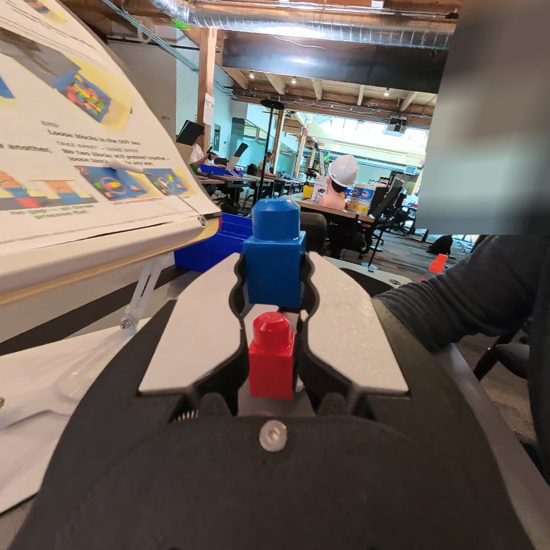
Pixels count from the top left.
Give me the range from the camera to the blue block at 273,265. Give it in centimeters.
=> It's roughly 12 centimeters from the lens.
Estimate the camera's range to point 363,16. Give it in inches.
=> Estimated at 108 inches.
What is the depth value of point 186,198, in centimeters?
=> It's roughly 27 centimeters from the lens.
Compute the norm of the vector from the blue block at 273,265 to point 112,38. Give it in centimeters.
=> About 779 centimeters apart.
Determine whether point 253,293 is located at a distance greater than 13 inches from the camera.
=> no
